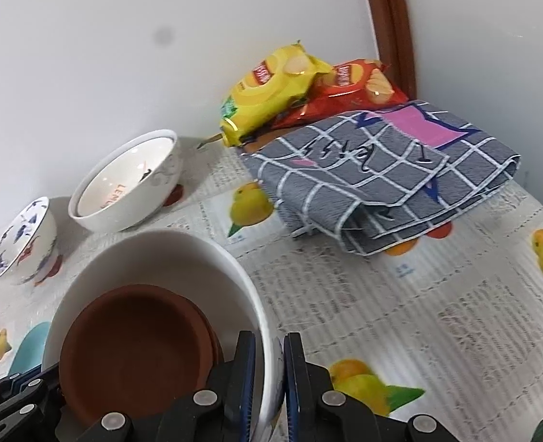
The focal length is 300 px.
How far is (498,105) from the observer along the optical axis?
1.146 feet

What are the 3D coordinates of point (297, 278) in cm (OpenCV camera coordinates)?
(2.3, 5.1, 26.1)

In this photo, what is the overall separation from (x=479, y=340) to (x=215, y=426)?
210 mm

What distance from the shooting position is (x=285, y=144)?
0.344m

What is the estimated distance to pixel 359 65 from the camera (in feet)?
1.285

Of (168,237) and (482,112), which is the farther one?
(482,112)

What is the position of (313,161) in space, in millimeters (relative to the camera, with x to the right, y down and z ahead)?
(45, -65, 318)

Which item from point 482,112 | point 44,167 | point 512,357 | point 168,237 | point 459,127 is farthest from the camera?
point 44,167

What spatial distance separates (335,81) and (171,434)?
448 mm

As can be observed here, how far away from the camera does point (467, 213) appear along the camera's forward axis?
256mm

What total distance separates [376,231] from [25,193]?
0.597 m

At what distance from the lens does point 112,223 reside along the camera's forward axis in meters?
0.348

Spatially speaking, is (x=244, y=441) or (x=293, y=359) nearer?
(x=244, y=441)

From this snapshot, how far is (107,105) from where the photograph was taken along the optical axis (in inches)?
16.68

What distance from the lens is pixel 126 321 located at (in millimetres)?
118

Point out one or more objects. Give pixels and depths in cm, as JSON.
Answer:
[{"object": "brown dish", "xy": [138, 347], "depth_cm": 11.5}]

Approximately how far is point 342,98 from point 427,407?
0.379m

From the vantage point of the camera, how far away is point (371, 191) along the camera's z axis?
0.878 feet
